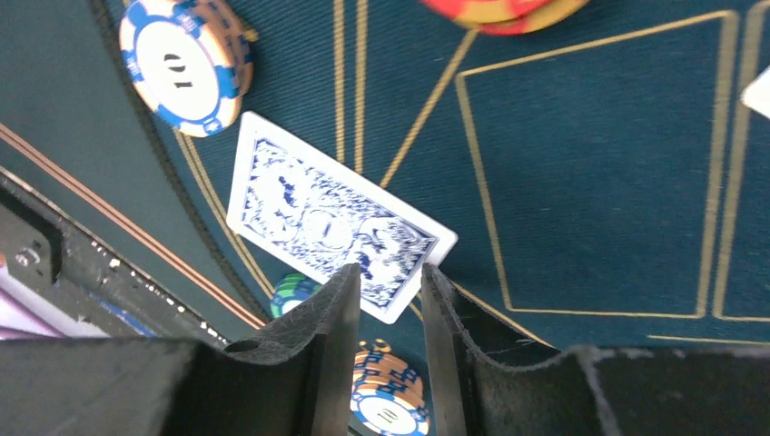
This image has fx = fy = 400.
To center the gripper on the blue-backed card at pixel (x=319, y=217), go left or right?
Left, judging by the image.
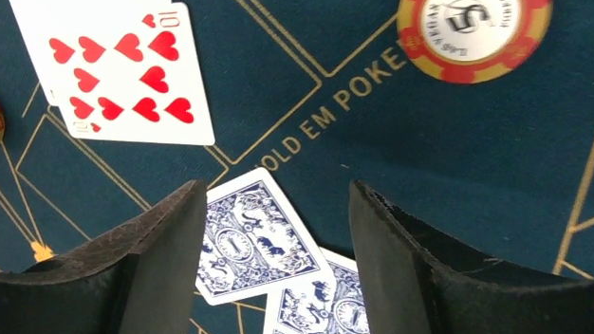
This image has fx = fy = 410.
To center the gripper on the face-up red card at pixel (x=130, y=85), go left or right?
Left, judging by the image.
